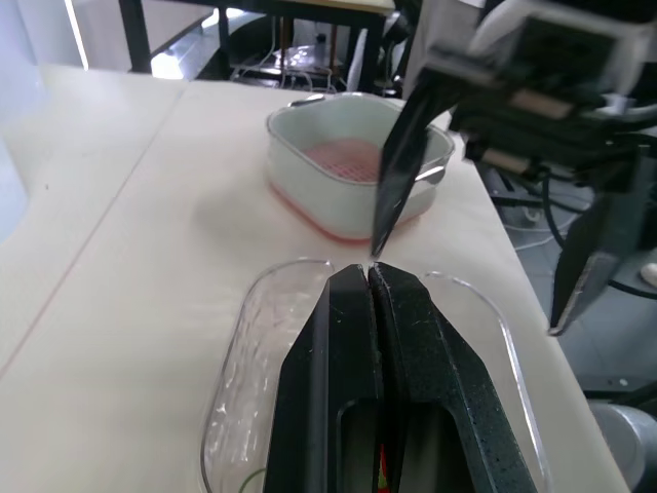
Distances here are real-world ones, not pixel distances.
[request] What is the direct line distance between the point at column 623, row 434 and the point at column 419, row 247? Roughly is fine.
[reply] 262 mm
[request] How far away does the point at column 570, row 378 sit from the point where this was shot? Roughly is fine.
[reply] 292 mm
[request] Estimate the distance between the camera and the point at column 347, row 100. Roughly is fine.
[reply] 441 mm
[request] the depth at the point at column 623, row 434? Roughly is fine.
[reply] 376 mm
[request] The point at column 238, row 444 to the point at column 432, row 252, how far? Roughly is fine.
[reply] 236 mm
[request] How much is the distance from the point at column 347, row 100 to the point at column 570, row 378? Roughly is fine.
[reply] 335 mm
